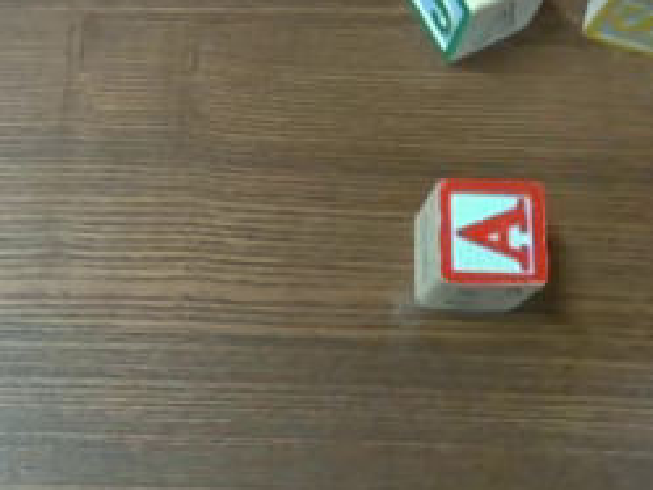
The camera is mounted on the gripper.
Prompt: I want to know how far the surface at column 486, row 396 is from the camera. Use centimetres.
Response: 24.9 centimetres

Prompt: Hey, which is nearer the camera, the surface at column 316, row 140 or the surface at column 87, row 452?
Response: the surface at column 87, row 452

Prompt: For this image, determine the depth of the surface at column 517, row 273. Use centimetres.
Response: 23.0 centimetres

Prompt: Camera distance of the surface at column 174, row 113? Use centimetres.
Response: 26.7 centimetres

